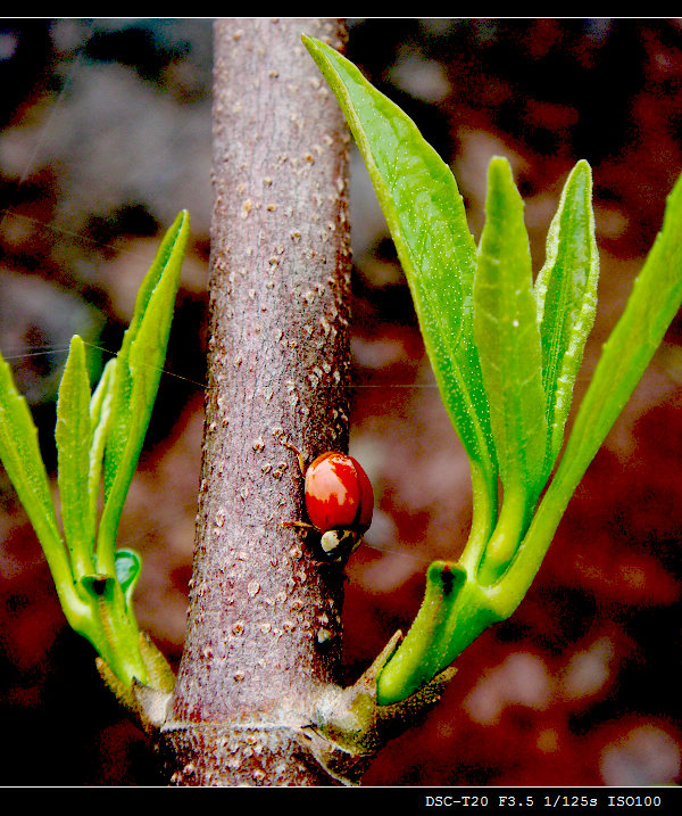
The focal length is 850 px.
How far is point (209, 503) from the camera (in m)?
0.06
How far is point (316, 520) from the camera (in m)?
0.06
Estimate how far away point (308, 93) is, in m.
0.07
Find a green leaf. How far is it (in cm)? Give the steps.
Pixel: (425, 250)
Edge pixels: (326, 46), (490, 524)
Size in the image = √((490 - 326)² + (524 - 46)²) = 505 px
Actual size ≈ 3.1 cm
Distance from the camera = focal length × actual size / size in the image = 850 × 3.1 / 505 = 5.2 cm
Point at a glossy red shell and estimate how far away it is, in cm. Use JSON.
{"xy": [338, 494], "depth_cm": 5.9}
